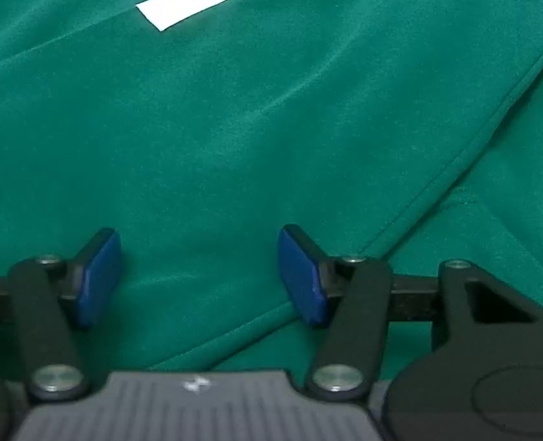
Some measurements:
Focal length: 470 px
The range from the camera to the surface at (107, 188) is 14.9 cm.
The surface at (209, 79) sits 19.0 cm from the camera.
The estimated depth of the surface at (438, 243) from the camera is 16.3 cm.
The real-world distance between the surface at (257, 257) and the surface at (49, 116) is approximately 8.9 cm.
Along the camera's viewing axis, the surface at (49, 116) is 15.3 cm out.
